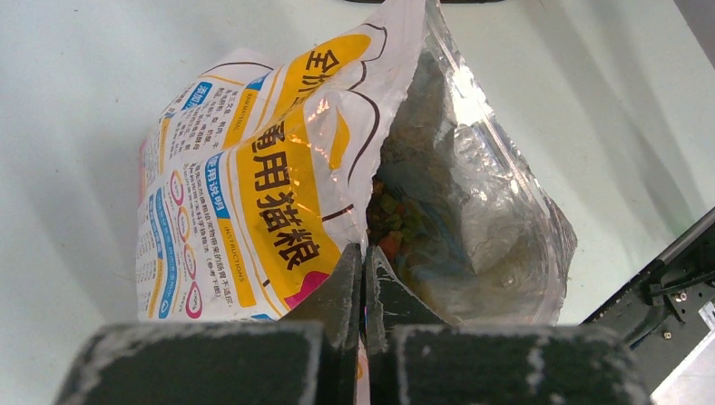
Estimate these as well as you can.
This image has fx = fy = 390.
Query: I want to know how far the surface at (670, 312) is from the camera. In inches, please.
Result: 19.7 in
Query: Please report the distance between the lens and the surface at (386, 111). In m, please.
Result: 0.154 m
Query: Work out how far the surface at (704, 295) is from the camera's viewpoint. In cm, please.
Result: 51.2 cm
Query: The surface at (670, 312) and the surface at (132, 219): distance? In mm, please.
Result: 661 mm
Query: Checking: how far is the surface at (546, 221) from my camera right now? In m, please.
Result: 0.221 m
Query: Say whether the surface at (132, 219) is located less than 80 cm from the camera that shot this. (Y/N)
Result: Y
